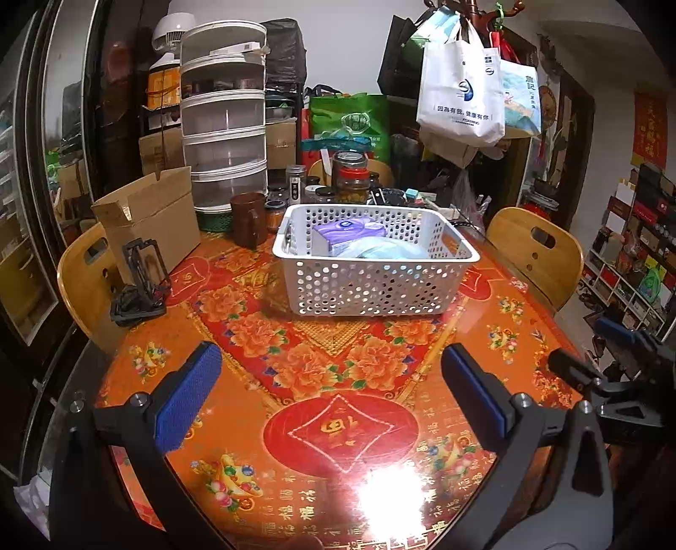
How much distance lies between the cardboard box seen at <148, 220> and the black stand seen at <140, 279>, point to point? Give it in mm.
127 mm
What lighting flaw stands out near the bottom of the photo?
Bright glare on the tabletop
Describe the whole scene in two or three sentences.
A table with a red and orange floral covering stands in a cluttered room, with a white plastic basket, a cardboard box and various jars toward its far side. Wooden chairs sit around it, and behind it are a stack of clear-fronted drawers and several hanging bags. Dark gripper fingers with blue pads reach in from the bottom of the view.
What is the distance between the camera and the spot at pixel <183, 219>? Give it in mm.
523 mm
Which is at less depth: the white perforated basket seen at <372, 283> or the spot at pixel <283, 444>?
the spot at pixel <283, 444>
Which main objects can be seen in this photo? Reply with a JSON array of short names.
["table", "white basket", "purple soft pack", "cardboard box", "brown mug", "jars", "white drawer tower", "wooden chairs", "hanging bags", "gripper fingers"]
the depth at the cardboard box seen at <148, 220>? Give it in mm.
401 mm
